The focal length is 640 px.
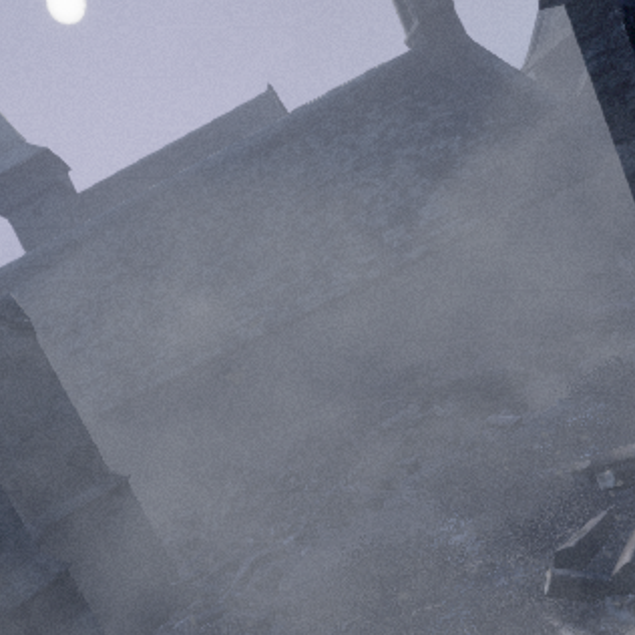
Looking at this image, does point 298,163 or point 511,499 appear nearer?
point 511,499

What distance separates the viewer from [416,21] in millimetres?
24687

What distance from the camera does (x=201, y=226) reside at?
2237 cm

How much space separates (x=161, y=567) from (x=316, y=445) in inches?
204

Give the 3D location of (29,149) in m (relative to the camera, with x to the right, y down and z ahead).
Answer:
(-15.25, -8.57, 34.79)

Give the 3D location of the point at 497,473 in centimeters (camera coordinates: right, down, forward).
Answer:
(243, 215, 874)

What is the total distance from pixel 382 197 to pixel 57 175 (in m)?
21.3

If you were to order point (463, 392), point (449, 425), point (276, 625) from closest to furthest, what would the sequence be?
point (276, 625) < point (449, 425) < point (463, 392)

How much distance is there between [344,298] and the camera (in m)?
18.7

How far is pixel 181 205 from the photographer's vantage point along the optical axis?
23.5 m

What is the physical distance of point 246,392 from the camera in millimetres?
18608

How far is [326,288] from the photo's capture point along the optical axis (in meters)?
19.0

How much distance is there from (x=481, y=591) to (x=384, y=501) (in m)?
4.10

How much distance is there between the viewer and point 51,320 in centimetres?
2144

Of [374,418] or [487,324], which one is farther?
[487,324]

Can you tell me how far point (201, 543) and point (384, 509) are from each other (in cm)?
341

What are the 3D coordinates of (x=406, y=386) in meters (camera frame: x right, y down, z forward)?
(2.04, 1.69, 15.18)

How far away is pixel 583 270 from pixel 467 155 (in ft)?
16.0

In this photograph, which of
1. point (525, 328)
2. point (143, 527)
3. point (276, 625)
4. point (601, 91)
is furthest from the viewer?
point (525, 328)

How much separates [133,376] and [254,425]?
3.85 m

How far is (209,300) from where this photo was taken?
1988 centimetres

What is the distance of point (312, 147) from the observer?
23.4 m

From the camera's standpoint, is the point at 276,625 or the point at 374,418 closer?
the point at 276,625
